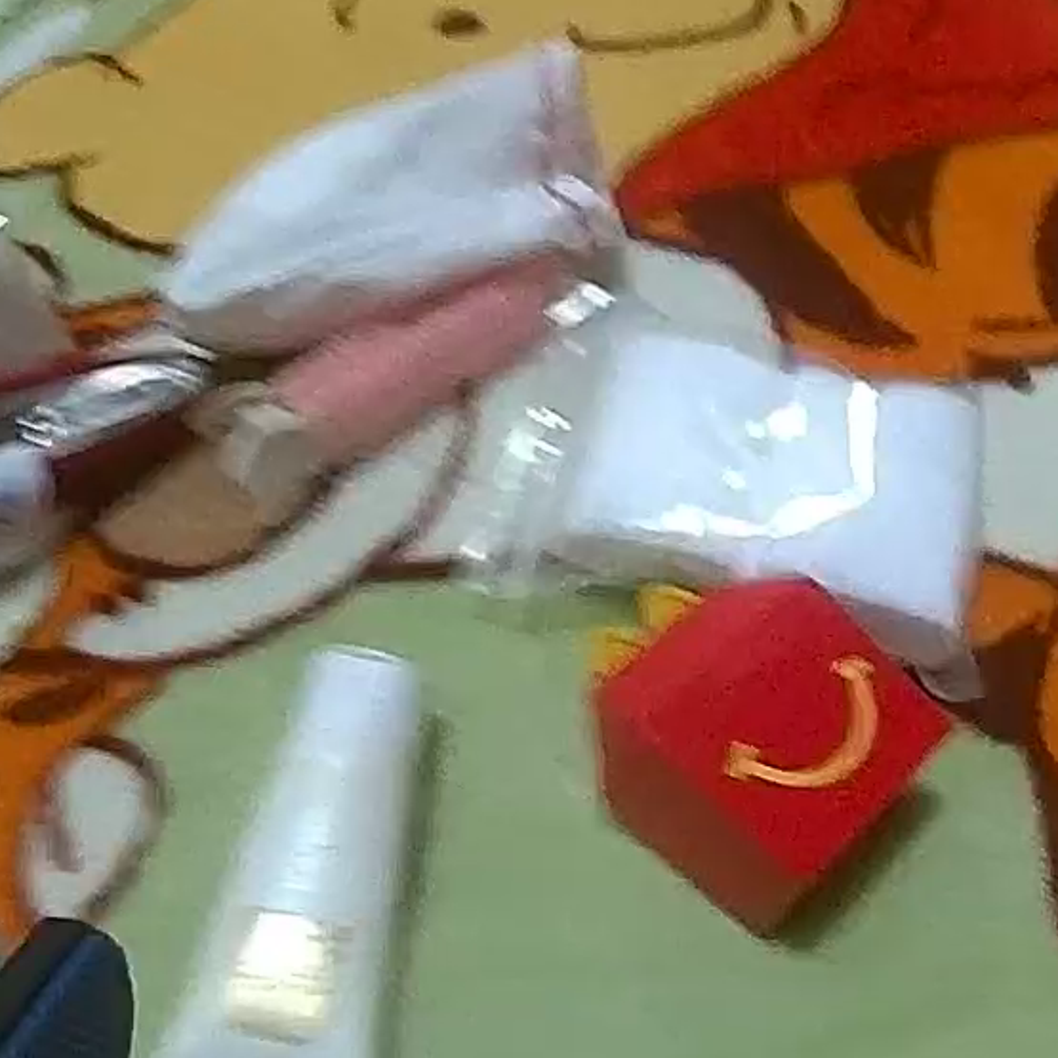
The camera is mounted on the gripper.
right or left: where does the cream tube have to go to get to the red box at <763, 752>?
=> right
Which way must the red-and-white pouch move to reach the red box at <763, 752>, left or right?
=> right
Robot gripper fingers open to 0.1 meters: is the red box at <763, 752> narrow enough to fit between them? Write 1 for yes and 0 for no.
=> 1
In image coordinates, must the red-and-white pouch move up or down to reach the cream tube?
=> down
